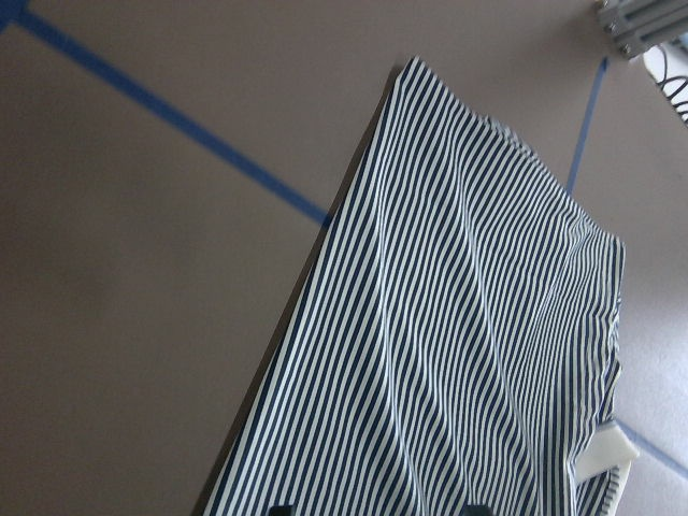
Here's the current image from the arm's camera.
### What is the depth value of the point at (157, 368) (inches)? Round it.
10

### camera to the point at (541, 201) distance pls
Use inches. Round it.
17

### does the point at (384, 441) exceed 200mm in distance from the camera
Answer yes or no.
yes

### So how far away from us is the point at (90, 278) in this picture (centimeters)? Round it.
24

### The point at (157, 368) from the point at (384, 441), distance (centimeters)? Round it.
15

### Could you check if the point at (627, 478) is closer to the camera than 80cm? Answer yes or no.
yes

